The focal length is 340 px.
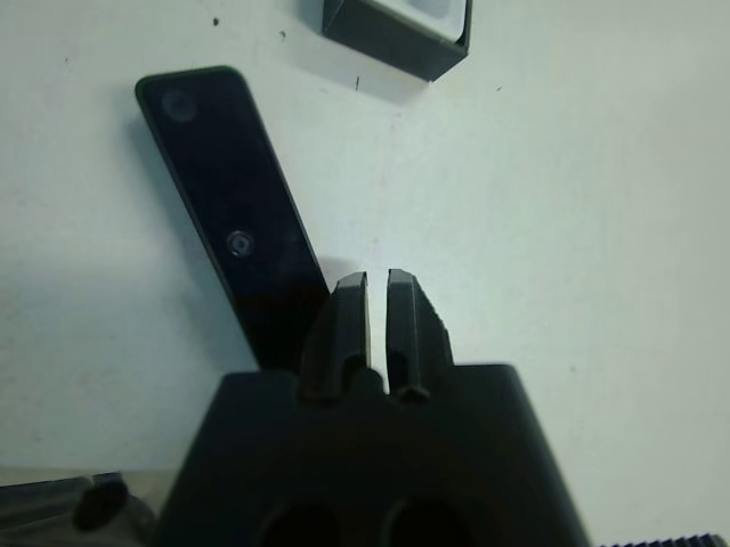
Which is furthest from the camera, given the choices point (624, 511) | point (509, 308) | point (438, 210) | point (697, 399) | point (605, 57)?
point (697, 399)

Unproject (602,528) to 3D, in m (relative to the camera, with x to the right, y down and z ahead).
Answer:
(0.152, 0.159, 0.223)

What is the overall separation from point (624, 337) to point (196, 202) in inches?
10.00

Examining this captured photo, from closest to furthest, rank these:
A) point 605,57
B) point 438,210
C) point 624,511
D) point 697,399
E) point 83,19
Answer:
1. point 83,19
2. point 438,210
3. point 605,57
4. point 624,511
5. point 697,399

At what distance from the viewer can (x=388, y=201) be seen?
5.28 inches

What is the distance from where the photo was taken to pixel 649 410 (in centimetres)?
24.4

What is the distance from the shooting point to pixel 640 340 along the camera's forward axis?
0.760 ft

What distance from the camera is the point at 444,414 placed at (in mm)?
56

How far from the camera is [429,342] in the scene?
7.9 centimetres

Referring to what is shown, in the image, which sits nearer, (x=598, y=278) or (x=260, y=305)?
(x=260, y=305)

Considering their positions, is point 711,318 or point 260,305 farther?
point 711,318

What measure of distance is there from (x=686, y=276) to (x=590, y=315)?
0.13 metres

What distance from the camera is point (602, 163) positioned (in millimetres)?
199

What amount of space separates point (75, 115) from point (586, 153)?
227 millimetres

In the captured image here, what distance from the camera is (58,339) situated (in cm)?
9.0

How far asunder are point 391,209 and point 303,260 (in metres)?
0.04

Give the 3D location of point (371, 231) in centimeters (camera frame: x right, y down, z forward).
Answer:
(-0.2, -2.4, 13.1)

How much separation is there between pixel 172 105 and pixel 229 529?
0.325ft

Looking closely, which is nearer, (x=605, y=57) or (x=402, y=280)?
(x=402, y=280)

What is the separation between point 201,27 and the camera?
0.329 feet

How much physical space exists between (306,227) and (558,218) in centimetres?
13.9

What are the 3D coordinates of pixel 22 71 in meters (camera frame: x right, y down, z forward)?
(-0.091, -0.057, 0.081)

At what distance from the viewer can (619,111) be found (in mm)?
205
